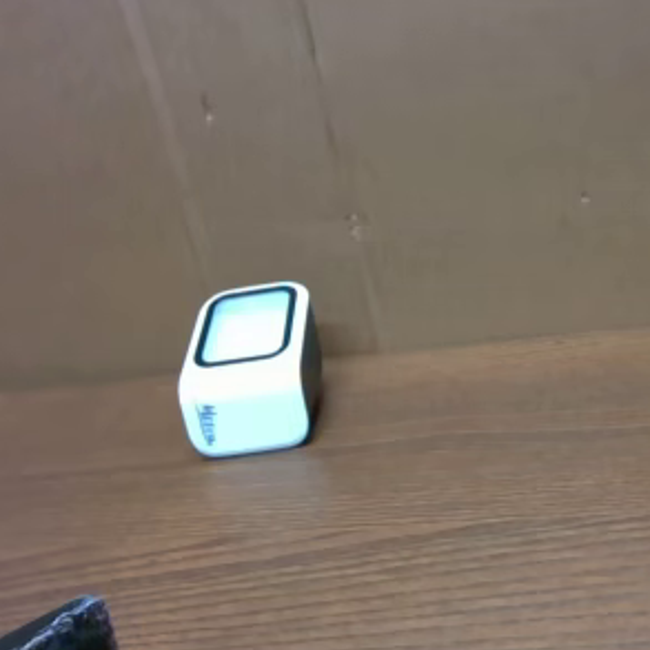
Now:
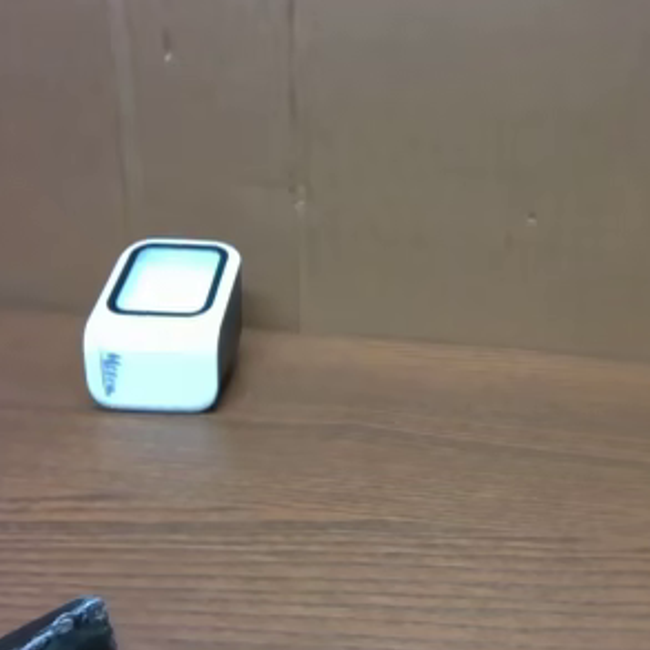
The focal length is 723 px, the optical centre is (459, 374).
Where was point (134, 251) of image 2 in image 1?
[211, 306]
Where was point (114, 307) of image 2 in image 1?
[201, 361]
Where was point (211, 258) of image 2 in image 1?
[282, 298]
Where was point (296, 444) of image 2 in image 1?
[390, 462]
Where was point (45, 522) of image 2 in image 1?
[172, 573]
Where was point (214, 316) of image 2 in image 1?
[292, 352]
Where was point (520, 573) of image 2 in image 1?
[629, 555]
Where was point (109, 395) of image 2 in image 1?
[211, 445]
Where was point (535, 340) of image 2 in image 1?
[611, 318]
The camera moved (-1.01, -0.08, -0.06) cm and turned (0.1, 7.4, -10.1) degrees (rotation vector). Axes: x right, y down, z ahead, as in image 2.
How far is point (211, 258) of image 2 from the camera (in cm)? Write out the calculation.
Same point in image 1: (282, 298)
Lens distortion: small
Corrected for the turn = (282, 298) rotated by (-0.1, -7.4, 10.1) degrees = (197, 257)
Parallax in x = 197 - 211 = -14 px
Pixels from centre = 197 - 459 = -262 px
Depth = (focal length * move right - pixels from centre * move ahead) / parallax = (723 * (-1.01) - (-262) * (-0.06)) / (-14) = (-730.23 - 15.72) / (-14) = -745.95 / (-14) = 53.3 cm
